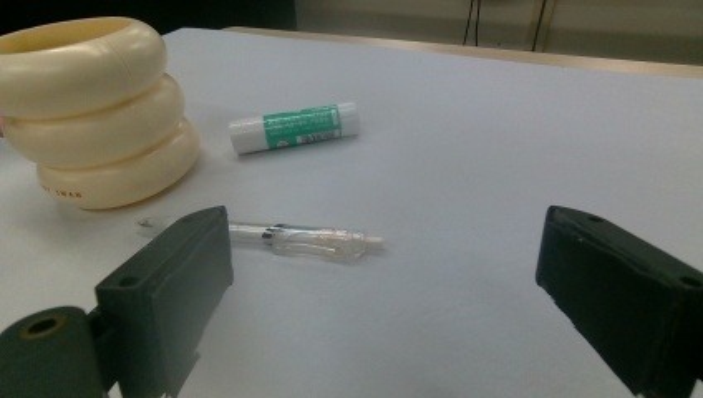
Camera-to-spot at 337,95 range?
About 346 millimeters.

Estimate how far from the lens the spot at 669,22 is.
About 1110 millimeters from the camera.

Identify whichever of the spot at 286,63 and the spot at 290,337 lies farther from the camera.
The spot at 286,63 is more distant.

is the spot at 88,209 closer than 550 millimeters to the camera
Answer yes or no.
Yes.

